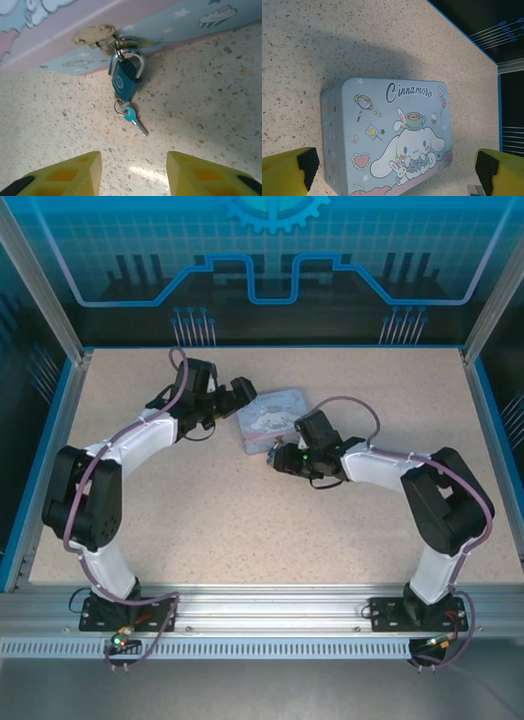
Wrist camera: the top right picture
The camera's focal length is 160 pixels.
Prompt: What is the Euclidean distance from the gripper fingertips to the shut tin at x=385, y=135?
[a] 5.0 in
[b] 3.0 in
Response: b

